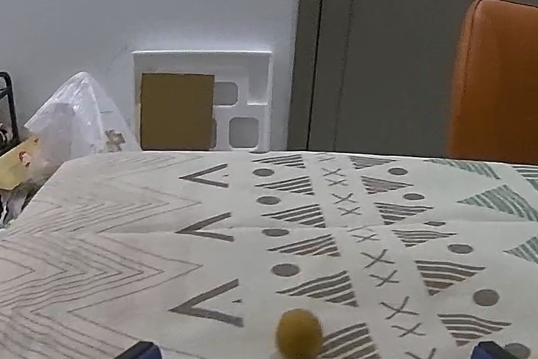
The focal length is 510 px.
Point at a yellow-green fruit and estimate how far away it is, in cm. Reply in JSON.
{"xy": [299, 335], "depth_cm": 25.7}
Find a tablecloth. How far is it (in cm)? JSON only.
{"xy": [256, 235], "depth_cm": 36.3}
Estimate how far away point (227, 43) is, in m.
1.549
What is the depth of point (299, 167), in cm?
46.1
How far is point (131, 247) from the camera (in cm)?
33.8
